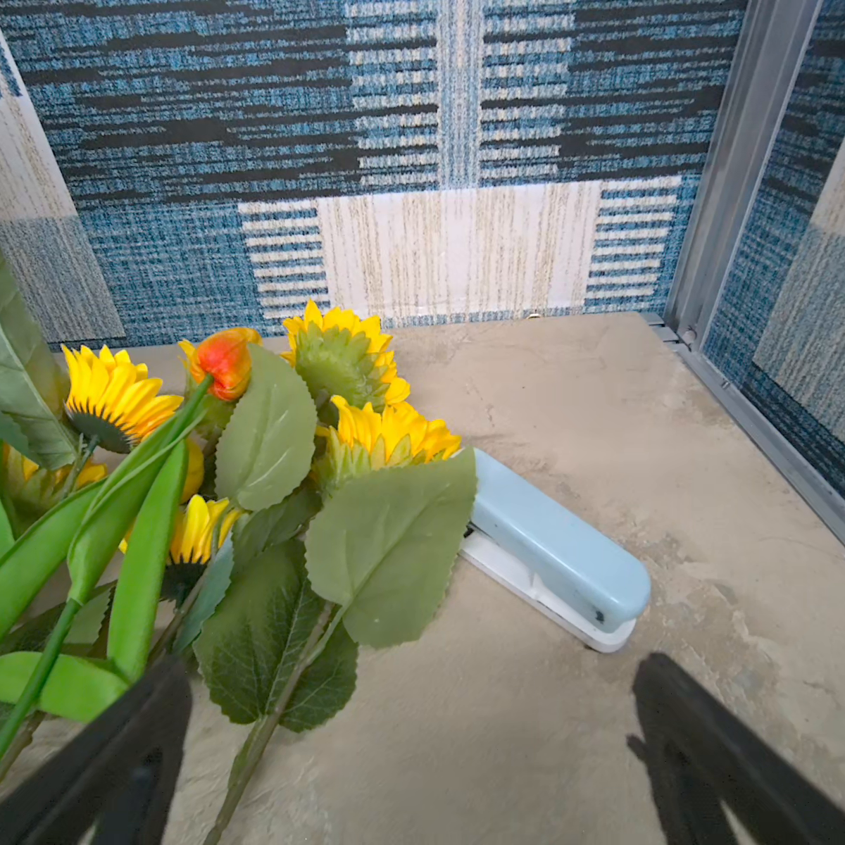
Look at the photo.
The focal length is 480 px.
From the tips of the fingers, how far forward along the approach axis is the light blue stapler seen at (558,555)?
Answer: Approx. 10.1 cm
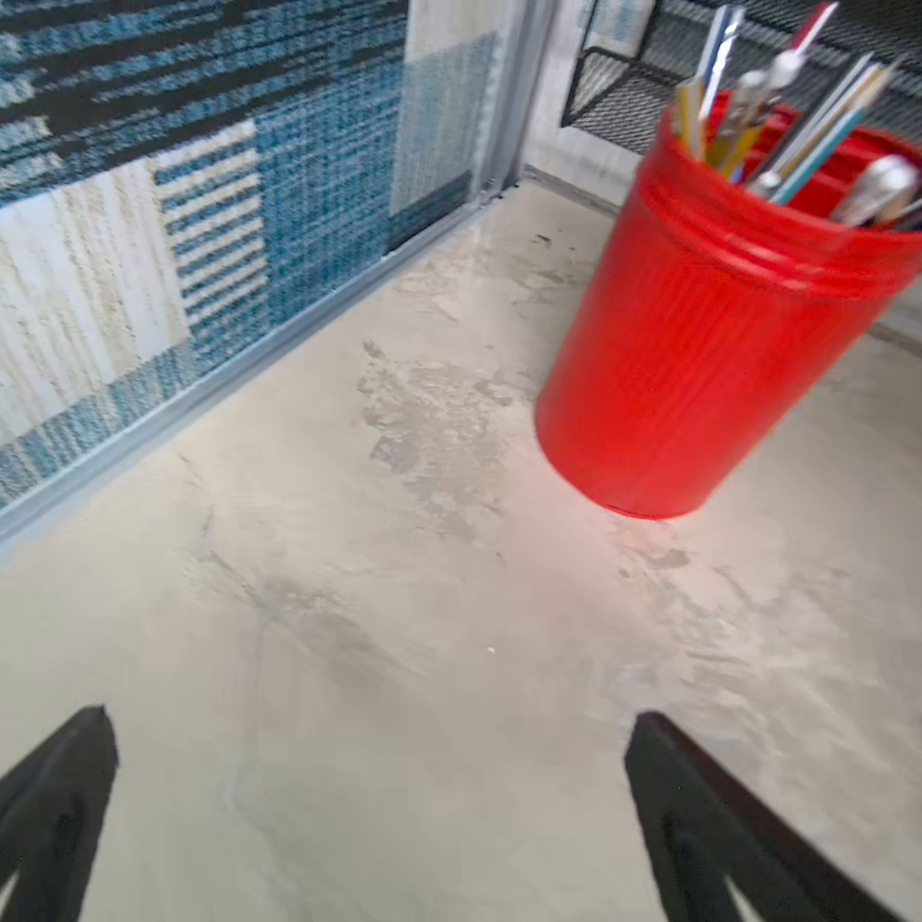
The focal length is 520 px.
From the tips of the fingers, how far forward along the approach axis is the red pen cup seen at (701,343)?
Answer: Approx. 13.2 cm
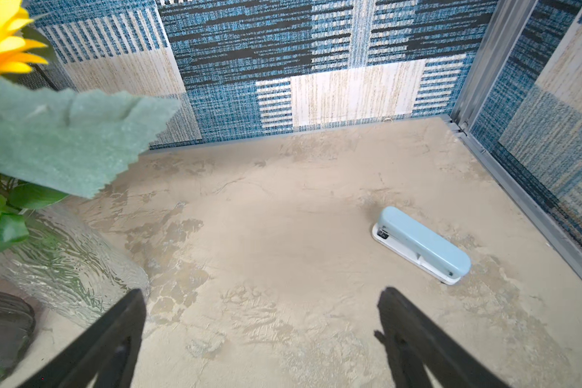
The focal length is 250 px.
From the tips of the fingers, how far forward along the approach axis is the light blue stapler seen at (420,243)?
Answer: Approx. 16.6 cm
